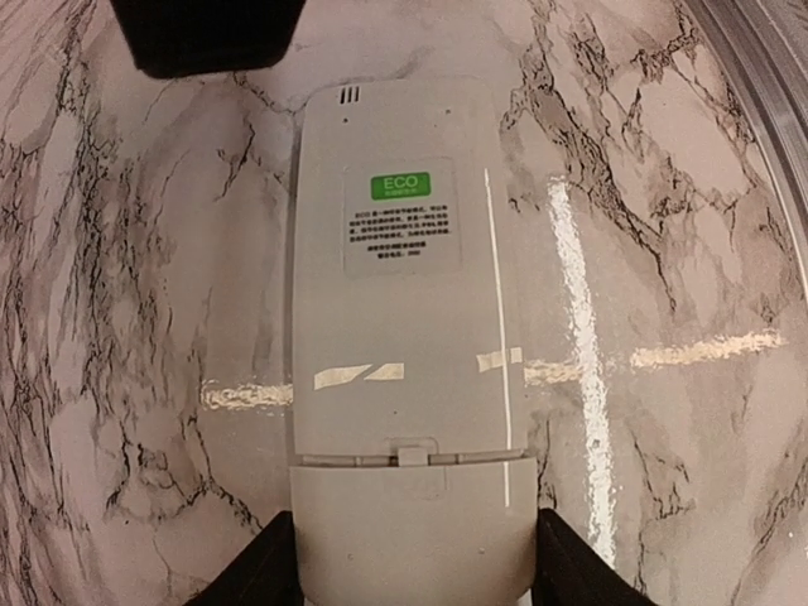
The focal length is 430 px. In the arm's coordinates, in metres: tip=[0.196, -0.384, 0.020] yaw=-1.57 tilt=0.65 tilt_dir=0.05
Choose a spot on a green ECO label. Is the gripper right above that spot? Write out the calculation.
Green ECO label: pixel (410, 183)
Where the gripper would land: (416, 533)
Error right in the picture ≈ 0.001 m
Error up in the picture ≈ 0.085 m
Picture right, in the arm's axes = (cos(yaw), sin(yaw)) = (cos(-1.57), sin(-1.57)) = (0.001, -1.000)
Picture up, in the arm's axes = (-sin(yaw), cos(yaw)) = (1.000, 0.001)
Move = error right * picture right + error up * picture up = 0.001 * (0.001, -1.000) + 0.085 * (1.000, 0.001) = (0.085, -0.001) m
Target = tip + move = (0.196, -0.384) + (0.085, -0.001) = (0.281, -0.385) m
Length of the move = sqrt(0.085^2 + (-0.001)^2) = 0.085 m
Lined up (within 0.02 m)? 0.085 >= 0.02, so no
